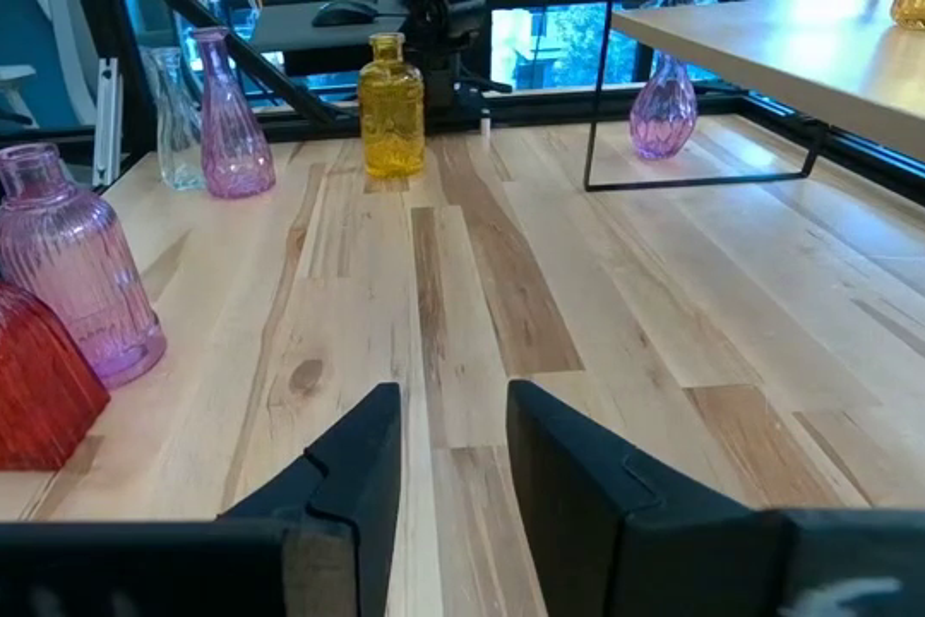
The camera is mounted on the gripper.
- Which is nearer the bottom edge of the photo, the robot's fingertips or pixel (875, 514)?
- pixel (875, 514)
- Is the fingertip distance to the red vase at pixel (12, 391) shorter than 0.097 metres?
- nope
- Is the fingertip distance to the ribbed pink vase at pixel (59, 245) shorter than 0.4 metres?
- yep
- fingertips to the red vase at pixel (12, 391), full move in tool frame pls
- 0.187 metres to the left, then 0.066 metres down, then 0.124 metres forward
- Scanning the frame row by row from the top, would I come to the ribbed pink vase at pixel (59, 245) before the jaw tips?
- yep
